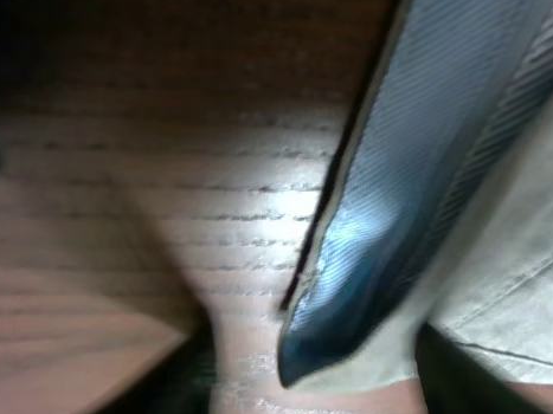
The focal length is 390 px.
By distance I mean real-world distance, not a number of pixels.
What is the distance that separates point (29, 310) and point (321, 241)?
2.55 inches

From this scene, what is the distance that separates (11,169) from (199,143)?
0.030 metres

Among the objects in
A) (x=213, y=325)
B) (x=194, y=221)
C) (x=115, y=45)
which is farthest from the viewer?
(x=213, y=325)

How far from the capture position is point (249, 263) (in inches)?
3.29

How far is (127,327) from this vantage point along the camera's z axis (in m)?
0.095

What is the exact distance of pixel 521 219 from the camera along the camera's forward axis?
7.8 centimetres

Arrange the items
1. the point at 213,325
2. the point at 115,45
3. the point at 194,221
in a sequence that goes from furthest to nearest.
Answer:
the point at 213,325, the point at 194,221, the point at 115,45

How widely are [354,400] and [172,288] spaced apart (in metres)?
0.087

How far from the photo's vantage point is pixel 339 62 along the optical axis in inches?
2.20

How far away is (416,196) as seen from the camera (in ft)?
0.236

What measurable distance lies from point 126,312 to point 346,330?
0.053 meters

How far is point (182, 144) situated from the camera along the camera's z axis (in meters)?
0.064

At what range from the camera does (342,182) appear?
0.069m

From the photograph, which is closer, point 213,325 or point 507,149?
point 507,149

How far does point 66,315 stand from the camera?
3.55 inches

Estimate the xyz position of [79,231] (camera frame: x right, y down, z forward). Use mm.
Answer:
(-36, 4, 74)

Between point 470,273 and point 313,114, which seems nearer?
point 313,114

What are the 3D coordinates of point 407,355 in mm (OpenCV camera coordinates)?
(39, 44, 109)

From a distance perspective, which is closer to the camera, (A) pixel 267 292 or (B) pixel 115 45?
(B) pixel 115 45

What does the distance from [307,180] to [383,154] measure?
0.56 inches

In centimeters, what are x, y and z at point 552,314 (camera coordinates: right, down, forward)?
(8.1, 3.1, 10.4)

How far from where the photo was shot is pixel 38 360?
0.331 feet

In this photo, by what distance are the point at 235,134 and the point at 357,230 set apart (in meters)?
0.031
